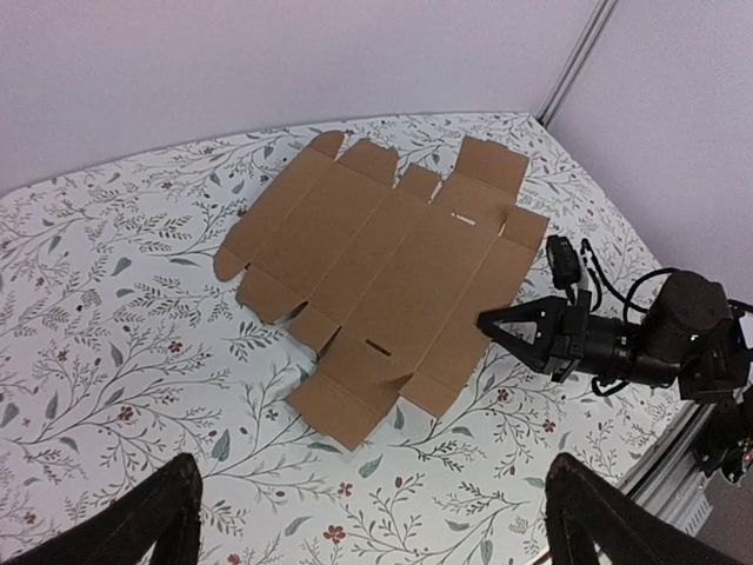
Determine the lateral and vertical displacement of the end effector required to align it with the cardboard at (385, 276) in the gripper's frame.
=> Right: 1.2 centimeters / down: 9.3 centimeters.
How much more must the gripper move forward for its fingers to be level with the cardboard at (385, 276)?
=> 32.8 centimeters.
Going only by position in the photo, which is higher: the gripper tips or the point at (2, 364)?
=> The point at (2, 364).
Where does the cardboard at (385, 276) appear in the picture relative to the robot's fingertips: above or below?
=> Above.
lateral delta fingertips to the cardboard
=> Right: 1.2 centimeters.
